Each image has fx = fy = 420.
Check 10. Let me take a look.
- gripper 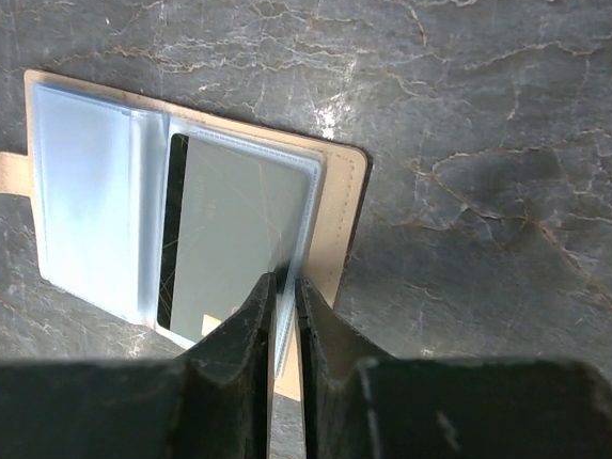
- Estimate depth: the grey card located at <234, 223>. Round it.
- It's roughly 0.16 metres from the lens.
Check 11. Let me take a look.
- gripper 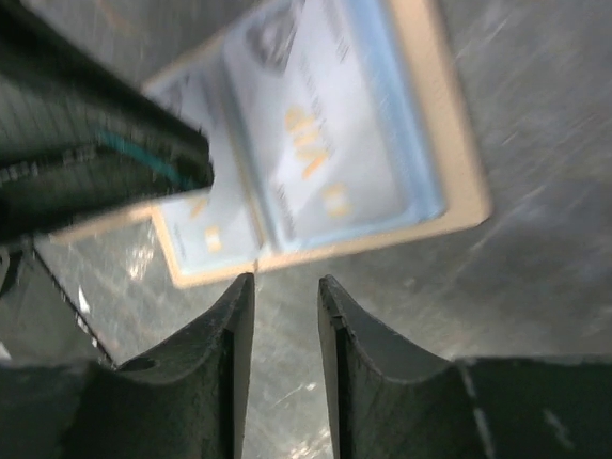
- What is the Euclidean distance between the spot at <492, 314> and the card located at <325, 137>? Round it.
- Approximately 0.09 metres.
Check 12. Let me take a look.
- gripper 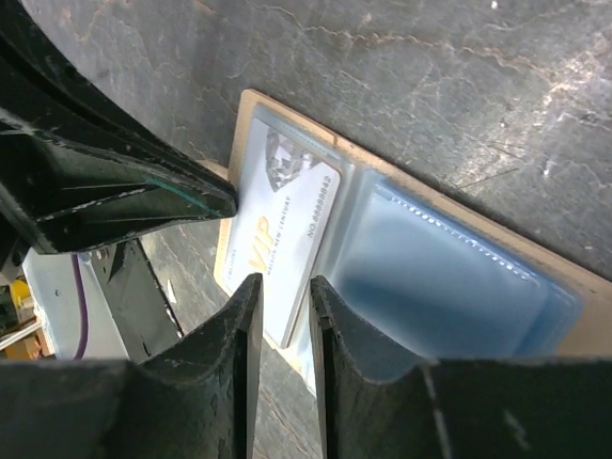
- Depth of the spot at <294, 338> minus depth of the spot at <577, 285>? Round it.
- The spot at <294, 338> sits 0.08 metres further back.
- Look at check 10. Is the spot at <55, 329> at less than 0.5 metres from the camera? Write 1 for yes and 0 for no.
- 1
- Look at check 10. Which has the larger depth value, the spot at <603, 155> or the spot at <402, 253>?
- The spot at <402, 253> is further.
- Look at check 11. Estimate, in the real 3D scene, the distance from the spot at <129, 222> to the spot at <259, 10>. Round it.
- The distance is about 0.14 metres.
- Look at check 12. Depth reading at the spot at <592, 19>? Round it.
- Roughly 0.09 metres.
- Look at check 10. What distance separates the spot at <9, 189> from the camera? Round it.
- Its depth is about 0.21 metres.
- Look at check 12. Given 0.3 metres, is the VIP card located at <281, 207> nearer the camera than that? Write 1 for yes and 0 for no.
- 1
